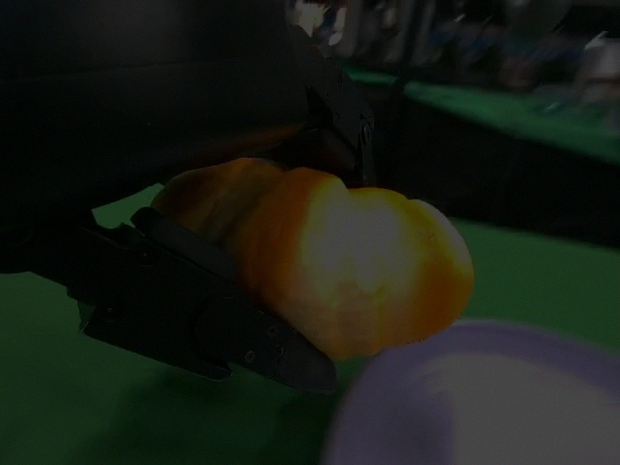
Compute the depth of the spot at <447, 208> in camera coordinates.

Roughly 82.8 centimetres.

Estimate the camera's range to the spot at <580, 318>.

Roughly 27.4 centimetres.

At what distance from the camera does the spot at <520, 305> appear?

I'd estimate 28.0 centimetres.

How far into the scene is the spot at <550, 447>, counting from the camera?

About 16.6 centimetres.

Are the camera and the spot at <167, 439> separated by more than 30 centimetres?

No

